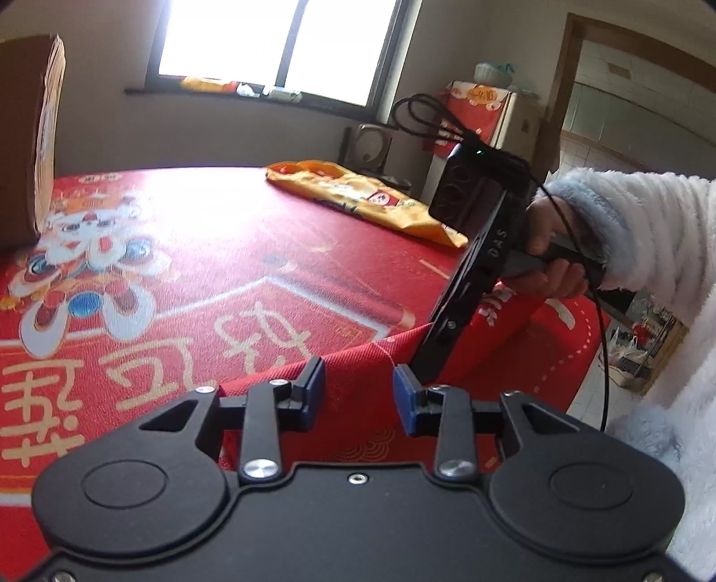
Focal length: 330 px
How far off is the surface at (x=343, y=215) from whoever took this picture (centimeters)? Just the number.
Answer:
58.8
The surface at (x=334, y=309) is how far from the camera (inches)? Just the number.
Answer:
12.3
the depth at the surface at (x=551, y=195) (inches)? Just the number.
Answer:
10.6
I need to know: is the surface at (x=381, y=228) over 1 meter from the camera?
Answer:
no
